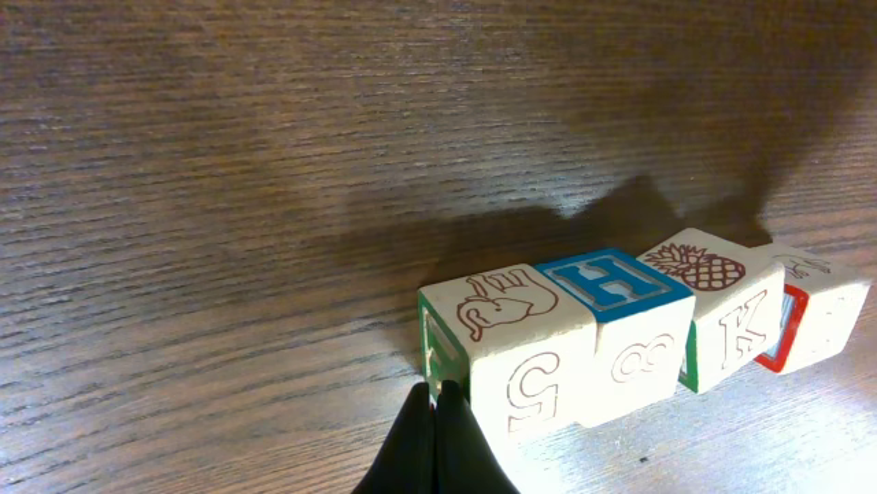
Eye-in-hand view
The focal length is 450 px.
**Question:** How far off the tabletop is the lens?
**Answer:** 9.3 cm.

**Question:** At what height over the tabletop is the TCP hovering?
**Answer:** 2.3 cm.

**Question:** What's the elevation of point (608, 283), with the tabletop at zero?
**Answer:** 1.9 cm.

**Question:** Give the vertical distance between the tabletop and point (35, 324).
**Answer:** 0.0 cm.

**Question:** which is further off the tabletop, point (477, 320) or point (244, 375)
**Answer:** Point (477, 320).

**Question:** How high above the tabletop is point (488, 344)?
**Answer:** 2.9 cm.

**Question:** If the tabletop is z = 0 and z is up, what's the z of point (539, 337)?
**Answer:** 3.1 cm.

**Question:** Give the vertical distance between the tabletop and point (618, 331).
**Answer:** 3.2 cm.

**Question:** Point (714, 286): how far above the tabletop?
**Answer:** 2.6 cm.

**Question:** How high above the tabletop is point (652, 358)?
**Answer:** 3.2 cm.

